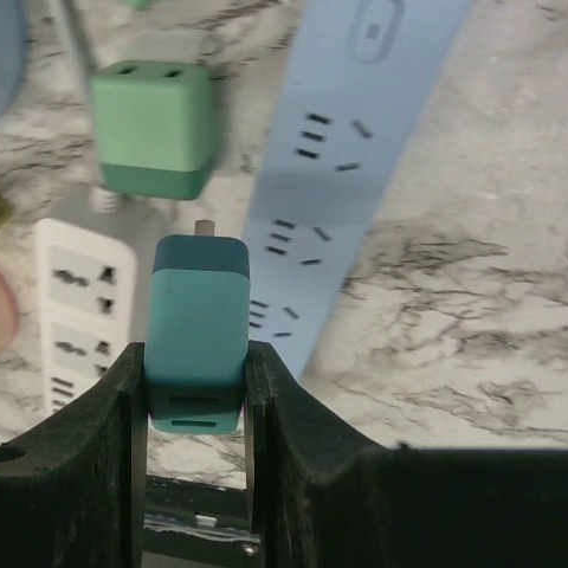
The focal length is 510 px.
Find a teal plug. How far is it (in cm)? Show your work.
Position in the image: (199, 310)
Endpoints: (148, 324), (247, 331)
Apparent span = √((247 − 148)² + (331 − 324)²) = 99 px
Physical span ≈ 2.5 cm
Depth = focal length × physical span / apparent span = 510 × 2.5 / 99 = 12.9 cm
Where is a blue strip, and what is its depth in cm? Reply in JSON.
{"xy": [336, 166], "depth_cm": 17.4}
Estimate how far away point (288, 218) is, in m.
0.19
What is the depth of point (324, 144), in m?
0.17
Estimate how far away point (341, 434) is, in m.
0.08
